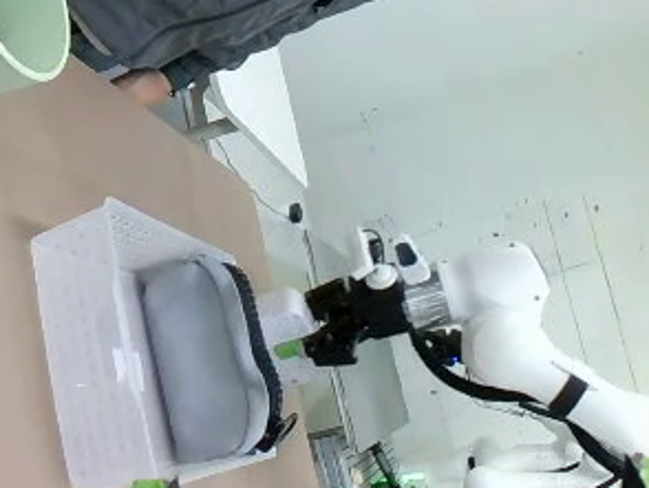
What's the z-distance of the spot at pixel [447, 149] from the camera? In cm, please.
That's 381.7 cm.

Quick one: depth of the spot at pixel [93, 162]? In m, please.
Around 0.720 m.

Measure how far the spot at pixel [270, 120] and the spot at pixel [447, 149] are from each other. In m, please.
Roughly 2.306 m in a straight line.

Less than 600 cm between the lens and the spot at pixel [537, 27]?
Yes.

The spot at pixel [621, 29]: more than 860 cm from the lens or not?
No.

